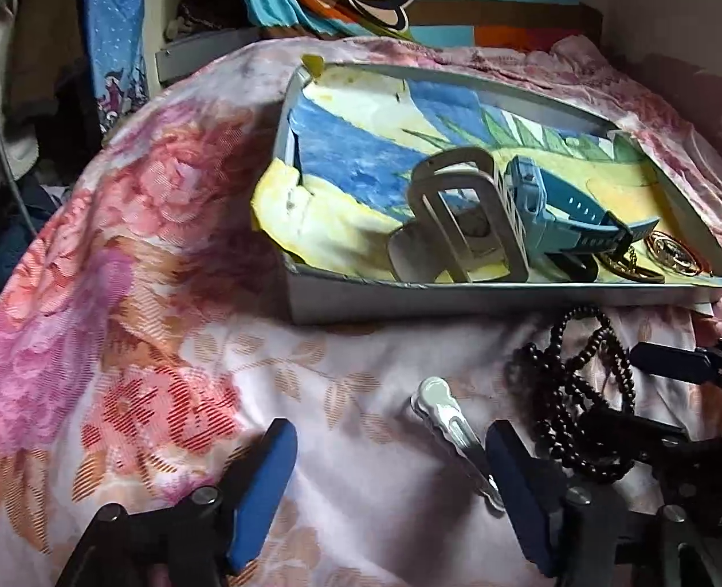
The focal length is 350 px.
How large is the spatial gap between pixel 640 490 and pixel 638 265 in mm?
156

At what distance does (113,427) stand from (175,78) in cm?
137.0

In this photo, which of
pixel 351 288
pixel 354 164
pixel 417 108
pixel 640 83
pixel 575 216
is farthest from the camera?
pixel 640 83

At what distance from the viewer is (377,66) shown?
0.275 metres

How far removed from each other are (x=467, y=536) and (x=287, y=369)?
0.290ft

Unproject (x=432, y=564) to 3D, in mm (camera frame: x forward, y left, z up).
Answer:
(84, -21, -84)

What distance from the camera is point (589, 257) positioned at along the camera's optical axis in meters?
0.168

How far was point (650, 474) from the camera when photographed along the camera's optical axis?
103 mm

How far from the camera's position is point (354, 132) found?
24.4 centimetres

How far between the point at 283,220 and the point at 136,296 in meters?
0.077

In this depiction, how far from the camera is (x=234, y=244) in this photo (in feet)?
0.620

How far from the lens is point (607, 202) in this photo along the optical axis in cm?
23.8

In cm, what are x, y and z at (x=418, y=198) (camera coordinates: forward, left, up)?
(13.4, -2.2, 3.8)

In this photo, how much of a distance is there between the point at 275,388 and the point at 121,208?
0.187m

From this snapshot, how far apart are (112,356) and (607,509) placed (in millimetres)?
163

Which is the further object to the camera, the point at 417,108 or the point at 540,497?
the point at 417,108

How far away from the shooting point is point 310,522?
0.086 metres

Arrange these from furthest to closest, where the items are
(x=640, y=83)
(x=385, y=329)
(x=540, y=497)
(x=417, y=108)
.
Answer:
(x=640, y=83) > (x=417, y=108) > (x=385, y=329) > (x=540, y=497)

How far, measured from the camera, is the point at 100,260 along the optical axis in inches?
6.31

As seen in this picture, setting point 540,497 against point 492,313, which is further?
point 492,313

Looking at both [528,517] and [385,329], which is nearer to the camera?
[528,517]

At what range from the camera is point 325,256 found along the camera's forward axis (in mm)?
142

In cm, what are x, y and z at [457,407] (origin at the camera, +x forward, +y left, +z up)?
(12.5, -3.6, -4.3)
